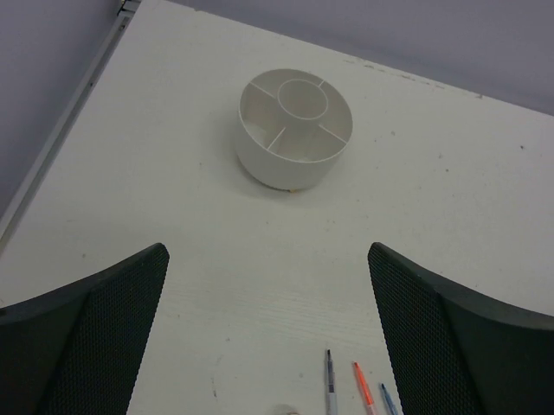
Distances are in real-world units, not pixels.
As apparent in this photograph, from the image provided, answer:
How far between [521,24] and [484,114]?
0.497 feet

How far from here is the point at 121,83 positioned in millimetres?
497

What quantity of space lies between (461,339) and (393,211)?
1.456ft

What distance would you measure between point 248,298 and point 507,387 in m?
0.361

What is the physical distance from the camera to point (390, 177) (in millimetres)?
528

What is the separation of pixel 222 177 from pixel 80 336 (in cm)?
39.3

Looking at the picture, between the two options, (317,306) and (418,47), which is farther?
(418,47)

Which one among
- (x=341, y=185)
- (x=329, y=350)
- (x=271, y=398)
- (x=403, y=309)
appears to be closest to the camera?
(x=403, y=309)

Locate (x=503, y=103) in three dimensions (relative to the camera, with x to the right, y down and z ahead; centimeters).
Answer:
(44.1, -21.3, 66.6)

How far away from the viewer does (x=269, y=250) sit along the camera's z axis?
17.23 inches

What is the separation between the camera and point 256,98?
1.370 feet

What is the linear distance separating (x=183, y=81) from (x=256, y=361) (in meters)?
0.417

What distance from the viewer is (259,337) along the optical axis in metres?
0.391

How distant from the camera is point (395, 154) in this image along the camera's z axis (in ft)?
1.804

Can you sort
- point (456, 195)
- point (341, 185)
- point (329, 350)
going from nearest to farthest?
point (329, 350), point (341, 185), point (456, 195)

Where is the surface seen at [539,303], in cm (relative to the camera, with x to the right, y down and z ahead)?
(37.7, 13.7, 48.8)

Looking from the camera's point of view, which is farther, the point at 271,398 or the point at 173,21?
the point at 173,21

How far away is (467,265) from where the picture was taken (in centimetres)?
49.0

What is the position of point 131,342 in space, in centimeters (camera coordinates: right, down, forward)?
(-4.9, 4.3, 10.8)

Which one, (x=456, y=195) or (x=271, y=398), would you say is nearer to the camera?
(x=271, y=398)

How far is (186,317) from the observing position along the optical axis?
1.259 ft

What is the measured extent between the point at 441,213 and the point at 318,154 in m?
0.227

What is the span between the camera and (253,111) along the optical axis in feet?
1.367
